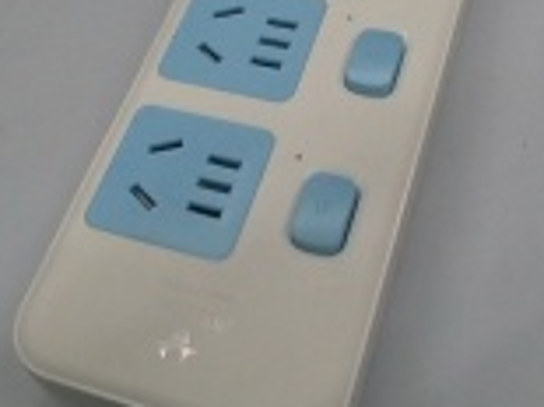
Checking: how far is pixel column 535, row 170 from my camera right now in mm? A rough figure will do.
195 millimeters

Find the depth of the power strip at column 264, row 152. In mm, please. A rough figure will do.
169 millimeters

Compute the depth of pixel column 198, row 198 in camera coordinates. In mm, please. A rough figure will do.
165 millimeters

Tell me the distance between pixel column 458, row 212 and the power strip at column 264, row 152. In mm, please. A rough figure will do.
54 millimeters

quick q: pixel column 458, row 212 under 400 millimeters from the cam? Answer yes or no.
Yes

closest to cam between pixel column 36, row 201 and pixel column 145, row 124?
Pixel column 145, row 124

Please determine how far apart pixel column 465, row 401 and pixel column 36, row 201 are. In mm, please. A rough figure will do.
120 millimeters

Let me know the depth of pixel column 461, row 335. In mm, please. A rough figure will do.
175 millimeters

